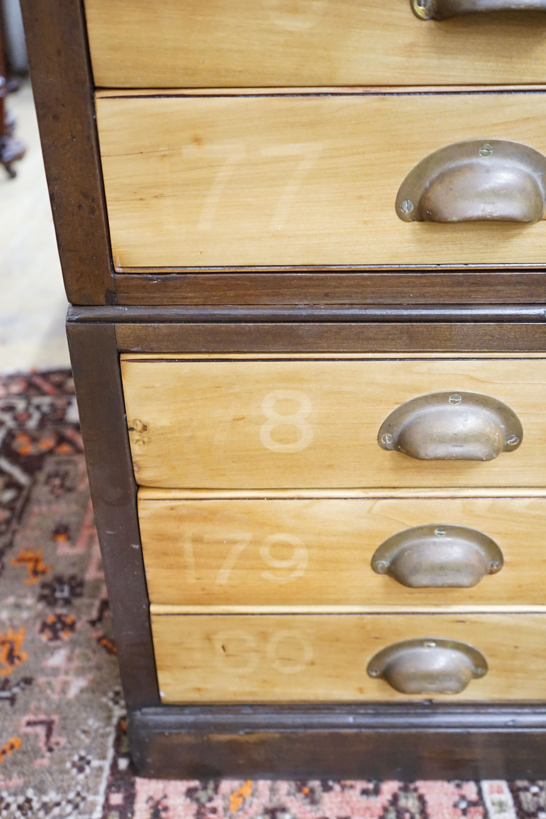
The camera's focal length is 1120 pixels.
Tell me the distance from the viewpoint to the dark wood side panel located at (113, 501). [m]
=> 0.819 metres or so.
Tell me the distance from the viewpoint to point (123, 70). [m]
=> 0.676 metres or so.
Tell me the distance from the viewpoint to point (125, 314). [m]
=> 0.742 metres or so.
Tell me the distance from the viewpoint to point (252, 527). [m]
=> 0.830 metres or so.
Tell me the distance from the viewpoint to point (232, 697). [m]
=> 0.927 metres or so.
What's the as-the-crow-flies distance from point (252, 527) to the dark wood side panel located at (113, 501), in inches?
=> approx 4.1 inches
